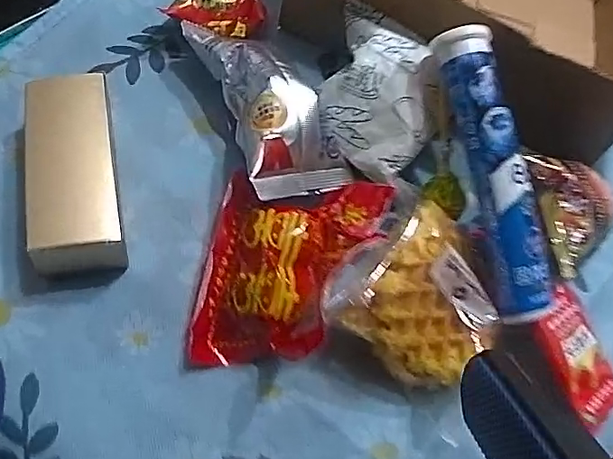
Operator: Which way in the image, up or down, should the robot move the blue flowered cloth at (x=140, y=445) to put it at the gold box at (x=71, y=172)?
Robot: up
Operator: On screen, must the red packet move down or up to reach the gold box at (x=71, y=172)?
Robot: up
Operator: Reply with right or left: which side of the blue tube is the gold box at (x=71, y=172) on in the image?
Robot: left
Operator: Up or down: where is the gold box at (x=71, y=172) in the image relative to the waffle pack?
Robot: up
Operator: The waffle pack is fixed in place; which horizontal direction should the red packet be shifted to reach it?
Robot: right
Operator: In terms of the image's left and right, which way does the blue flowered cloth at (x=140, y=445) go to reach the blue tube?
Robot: right
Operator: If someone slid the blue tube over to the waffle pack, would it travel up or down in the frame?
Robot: down
